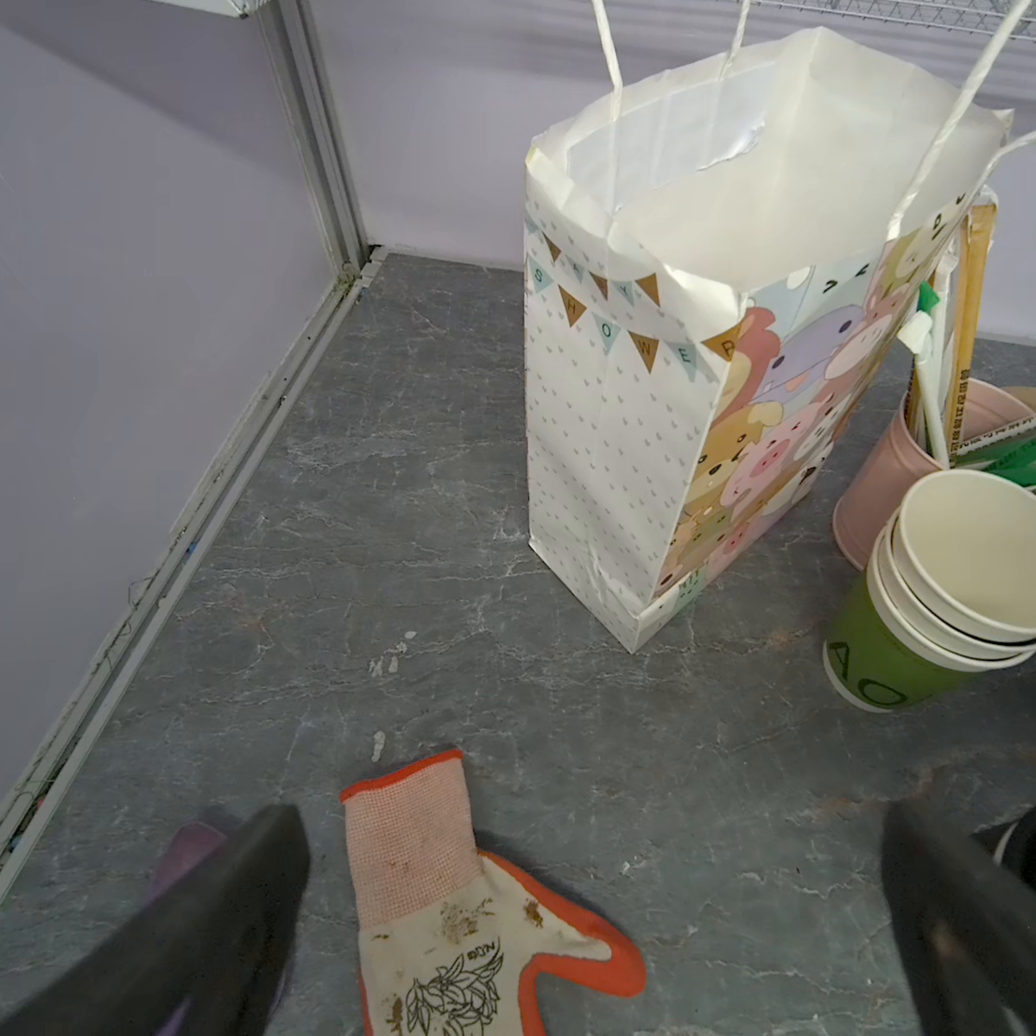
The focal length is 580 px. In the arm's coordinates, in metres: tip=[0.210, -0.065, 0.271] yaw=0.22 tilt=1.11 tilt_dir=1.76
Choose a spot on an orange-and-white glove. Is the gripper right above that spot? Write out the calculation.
Orange-and-white glove: at (450, 916)
Spot straight below the gripper: (542, 931)
Gap right in the image ≈ -0.047 m
Gap up in the image ≈ 0.005 m
Image right, in the arm's axes = (cos(yaw), sin(yaw)) = (cos(0.22), sin(0.22)) = (0.976, 0.218)
Image up, in the arm's axes = (-sin(yaw), cos(yaw)) = (-0.218, 0.976)
Move = gap right · image right + gap up · image up = -0.047 · (0.976, 0.218) + 0.005 · (-0.218, 0.976) = (-0.047, -0.005) m
Goal = tip + move = (0.210, -0.065) + (-0.047, -0.005) = (0.163, -0.070) m
Length of the move = √((-0.047)² + (-0.005)²) = 0.047 m
Lined up (within 0.02 m)? 0.047 ≥ 0.02, so no
